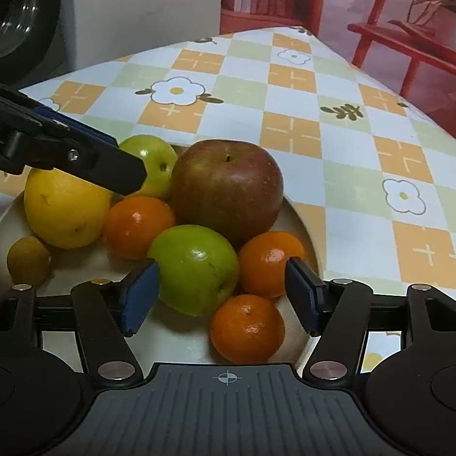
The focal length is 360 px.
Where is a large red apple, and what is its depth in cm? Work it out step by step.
Position in the image: (227, 187)
Opposite edges: (174, 165), (279, 212)
Size in the image = sqrt((279 - 174)**2 + (212 - 165)**2) = 115 px
Real size ~ 6.4 cm
Distance = focal length * real size / size in the image = 360 * 6.4 / 115 = 20.0 cm
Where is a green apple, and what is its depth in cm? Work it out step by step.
Position in the image: (194, 268)
Opposite edges: (184, 225), (207, 315)
Size in the image = sqrt((207 - 184)**2 + (315 - 225)**2) = 93 px
Real size ~ 4.7 cm
Distance = focal length * real size / size in the image = 360 * 4.7 / 93 = 18.2 cm
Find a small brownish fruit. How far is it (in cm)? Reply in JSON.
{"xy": [28, 260], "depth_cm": 17.9}
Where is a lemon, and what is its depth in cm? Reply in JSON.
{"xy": [66, 207], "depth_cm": 18.0}
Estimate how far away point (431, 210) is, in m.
0.264
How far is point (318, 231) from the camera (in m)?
0.243
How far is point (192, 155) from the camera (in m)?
0.203
